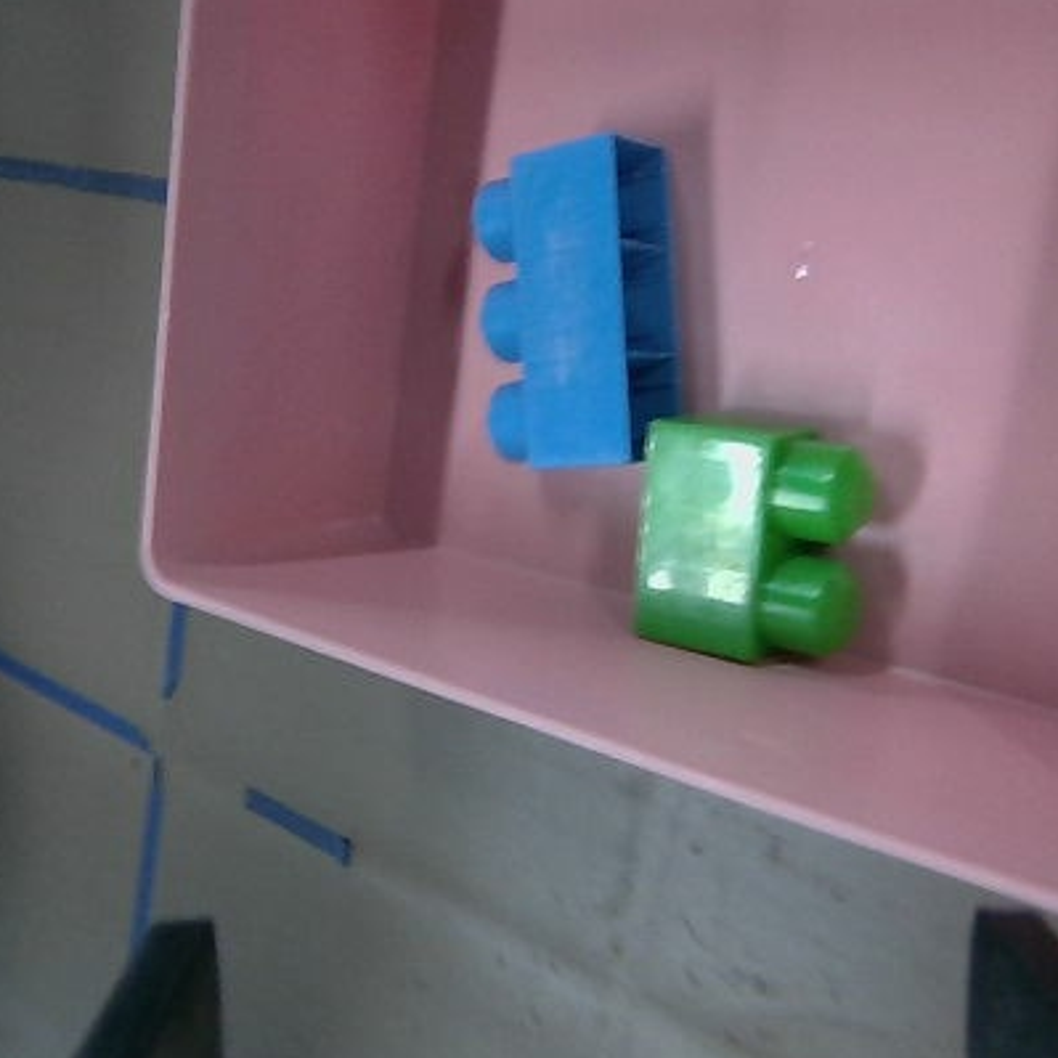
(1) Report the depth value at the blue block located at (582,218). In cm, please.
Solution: around 35.3 cm
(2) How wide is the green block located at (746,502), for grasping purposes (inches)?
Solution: around 2.0 in
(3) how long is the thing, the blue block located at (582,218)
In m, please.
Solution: around 0.093 m
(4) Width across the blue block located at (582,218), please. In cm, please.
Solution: around 5.9 cm
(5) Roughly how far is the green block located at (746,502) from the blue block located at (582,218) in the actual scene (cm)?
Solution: around 9.4 cm
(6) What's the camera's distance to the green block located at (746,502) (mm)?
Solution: around 331 mm
